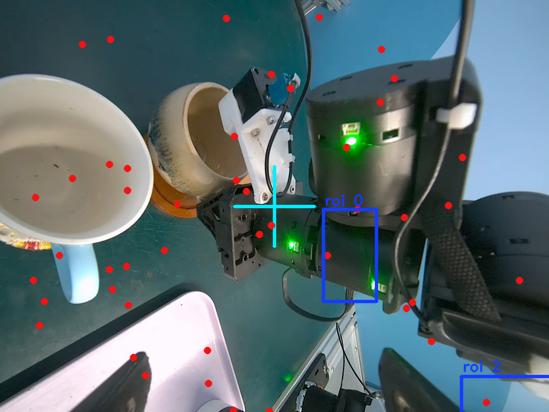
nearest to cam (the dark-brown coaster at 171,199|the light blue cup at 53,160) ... light blue cup
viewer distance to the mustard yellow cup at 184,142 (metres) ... 0.203
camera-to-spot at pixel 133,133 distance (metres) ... 0.151
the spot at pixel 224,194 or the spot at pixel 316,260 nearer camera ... spot at pixel 316,260
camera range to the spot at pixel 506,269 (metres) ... 0.108
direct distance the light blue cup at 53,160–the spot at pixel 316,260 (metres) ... 0.226
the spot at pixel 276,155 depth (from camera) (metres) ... 0.188
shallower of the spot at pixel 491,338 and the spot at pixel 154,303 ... spot at pixel 491,338
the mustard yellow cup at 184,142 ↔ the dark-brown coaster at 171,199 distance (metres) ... 0.087
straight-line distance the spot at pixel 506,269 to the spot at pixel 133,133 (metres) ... 0.214
